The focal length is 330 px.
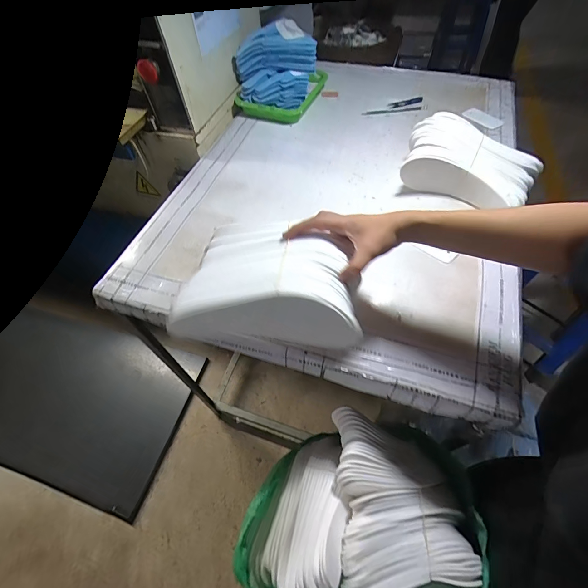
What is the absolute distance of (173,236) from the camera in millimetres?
688

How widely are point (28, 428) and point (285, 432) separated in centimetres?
103.3

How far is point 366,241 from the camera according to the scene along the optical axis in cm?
45.1

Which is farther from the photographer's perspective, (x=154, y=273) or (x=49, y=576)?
(x=49, y=576)

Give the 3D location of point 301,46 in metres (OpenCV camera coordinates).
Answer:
(0.018, -0.644, 0.853)

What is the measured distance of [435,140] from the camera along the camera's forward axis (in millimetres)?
678

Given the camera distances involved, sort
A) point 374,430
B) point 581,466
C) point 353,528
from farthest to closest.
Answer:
point 374,430 → point 353,528 → point 581,466

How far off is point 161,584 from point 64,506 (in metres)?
0.463

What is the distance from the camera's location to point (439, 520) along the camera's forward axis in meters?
0.522

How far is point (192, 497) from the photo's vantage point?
1.190m

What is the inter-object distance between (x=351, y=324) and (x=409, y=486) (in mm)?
328

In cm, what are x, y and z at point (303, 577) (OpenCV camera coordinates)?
(1.3, 37.9, 43.9)

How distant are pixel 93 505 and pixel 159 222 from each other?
1.123 meters

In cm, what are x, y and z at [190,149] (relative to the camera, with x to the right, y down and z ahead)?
(-26.6, -37.1, 84.1)

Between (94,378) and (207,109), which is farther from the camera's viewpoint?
(94,378)

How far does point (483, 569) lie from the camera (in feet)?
1.587

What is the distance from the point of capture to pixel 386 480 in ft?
1.688

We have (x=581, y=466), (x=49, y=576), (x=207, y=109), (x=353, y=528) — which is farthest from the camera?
(x=49, y=576)

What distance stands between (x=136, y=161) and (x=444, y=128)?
793 mm

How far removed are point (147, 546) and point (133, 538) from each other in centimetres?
5.9

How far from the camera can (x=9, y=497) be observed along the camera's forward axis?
4.017 ft

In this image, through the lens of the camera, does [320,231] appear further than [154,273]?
No

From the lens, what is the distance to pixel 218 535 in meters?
1.132
